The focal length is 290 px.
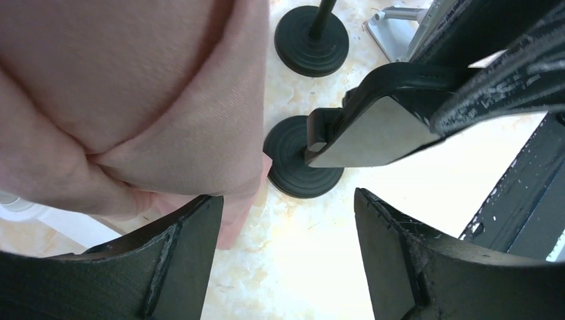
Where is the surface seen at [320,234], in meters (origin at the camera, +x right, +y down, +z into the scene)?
(0.043, 0.096, 0.374)

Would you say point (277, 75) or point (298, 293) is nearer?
point (298, 293)

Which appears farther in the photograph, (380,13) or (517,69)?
(380,13)

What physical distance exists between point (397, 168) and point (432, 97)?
0.30m

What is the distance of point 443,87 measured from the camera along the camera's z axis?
127mm

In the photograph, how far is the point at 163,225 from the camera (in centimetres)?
9.5

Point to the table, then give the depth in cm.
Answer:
[314,280], 36.0 cm

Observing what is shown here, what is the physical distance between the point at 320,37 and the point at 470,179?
12.04 inches

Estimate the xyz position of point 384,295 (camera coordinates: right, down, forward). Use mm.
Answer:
(35, 49, 104)

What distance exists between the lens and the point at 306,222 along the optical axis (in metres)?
0.37

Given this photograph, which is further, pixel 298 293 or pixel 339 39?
pixel 339 39

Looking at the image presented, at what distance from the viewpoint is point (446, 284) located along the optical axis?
64mm

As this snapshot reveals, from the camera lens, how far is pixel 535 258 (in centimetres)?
40.8

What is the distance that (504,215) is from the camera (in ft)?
1.38

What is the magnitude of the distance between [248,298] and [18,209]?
280mm

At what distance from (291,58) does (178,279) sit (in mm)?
368

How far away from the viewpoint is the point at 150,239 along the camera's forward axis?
82 mm

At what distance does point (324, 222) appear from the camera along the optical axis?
1.240 ft

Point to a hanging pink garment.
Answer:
(133, 87)
